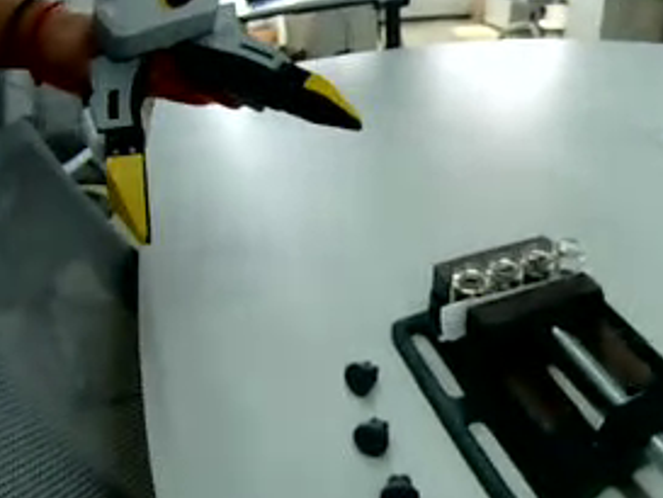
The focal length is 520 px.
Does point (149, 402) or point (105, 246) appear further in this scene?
point (105, 246)

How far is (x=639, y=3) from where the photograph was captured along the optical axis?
10.748 ft

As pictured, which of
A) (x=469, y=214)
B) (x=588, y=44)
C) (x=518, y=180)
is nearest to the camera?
(x=469, y=214)

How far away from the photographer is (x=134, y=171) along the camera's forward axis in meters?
0.275

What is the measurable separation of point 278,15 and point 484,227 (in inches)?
26.21

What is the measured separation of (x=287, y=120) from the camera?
0.633 metres

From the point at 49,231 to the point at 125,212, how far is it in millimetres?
137

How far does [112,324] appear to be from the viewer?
37.5cm

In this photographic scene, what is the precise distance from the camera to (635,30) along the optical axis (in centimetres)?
341.3

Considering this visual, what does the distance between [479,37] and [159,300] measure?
14.572 ft

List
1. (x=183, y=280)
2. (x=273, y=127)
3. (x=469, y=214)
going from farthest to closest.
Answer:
(x=273, y=127)
(x=469, y=214)
(x=183, y=280)

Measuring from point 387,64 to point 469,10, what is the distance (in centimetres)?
463.1

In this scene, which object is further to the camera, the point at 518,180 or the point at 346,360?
the point at 518,180

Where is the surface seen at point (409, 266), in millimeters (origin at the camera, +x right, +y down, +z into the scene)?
(56, 12, 366)

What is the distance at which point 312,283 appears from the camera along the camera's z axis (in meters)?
0.363

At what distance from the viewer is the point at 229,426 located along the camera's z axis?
0.270 m

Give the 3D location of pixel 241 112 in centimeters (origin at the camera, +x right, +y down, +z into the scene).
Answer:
(-12.8, -18.1, 67.6)

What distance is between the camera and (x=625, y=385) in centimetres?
21.9

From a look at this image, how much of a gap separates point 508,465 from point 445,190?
279mm

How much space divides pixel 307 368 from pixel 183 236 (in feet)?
0.635

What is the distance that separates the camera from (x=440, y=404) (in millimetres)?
257

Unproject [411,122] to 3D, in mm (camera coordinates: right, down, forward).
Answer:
(89, -149, 591)

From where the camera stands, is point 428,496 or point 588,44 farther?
point 588,44
